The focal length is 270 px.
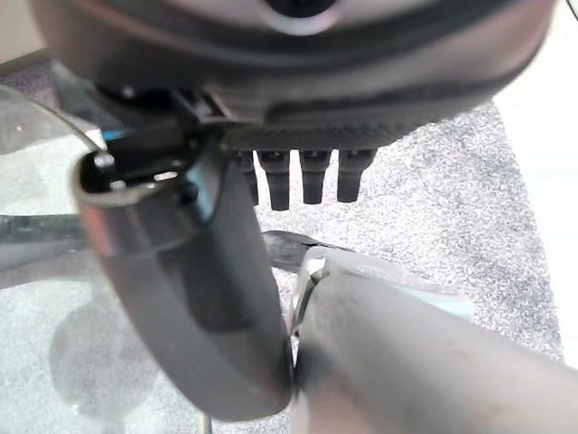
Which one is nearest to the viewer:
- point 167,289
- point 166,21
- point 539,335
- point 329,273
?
point 166,21

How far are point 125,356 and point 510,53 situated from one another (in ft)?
1.989

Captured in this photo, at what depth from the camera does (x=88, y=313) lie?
19.66 inches

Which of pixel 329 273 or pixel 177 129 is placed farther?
pixel 329 273

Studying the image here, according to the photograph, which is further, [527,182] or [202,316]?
[527,182]

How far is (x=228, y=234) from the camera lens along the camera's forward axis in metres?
0.065

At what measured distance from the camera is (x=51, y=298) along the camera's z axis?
1.670 ft

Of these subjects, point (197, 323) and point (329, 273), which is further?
point (329, 273)

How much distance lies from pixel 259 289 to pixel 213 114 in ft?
0.157

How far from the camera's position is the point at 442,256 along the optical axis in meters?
0.446

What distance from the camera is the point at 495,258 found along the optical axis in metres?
0.439

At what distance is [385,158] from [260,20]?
46.0 centimetres

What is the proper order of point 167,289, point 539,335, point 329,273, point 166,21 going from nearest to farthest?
point 166,21, point 167,289, point 329,273, point 539,335

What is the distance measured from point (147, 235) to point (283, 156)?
69 mm

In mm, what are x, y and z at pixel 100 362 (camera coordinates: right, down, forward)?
(-331, 244, 490)

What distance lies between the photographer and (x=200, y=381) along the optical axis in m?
0.082

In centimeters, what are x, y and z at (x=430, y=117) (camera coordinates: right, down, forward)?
(3.2, -2.4, 6.1)

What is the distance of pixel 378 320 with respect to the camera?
86 mm

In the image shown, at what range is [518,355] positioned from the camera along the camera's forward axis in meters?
0.066

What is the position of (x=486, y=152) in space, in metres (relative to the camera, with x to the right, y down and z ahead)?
(0.331, -0.121, 0.452)

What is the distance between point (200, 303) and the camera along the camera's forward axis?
0.067 m

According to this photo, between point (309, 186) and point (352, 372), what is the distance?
0.096 metres

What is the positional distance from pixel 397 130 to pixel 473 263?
0.472 meters
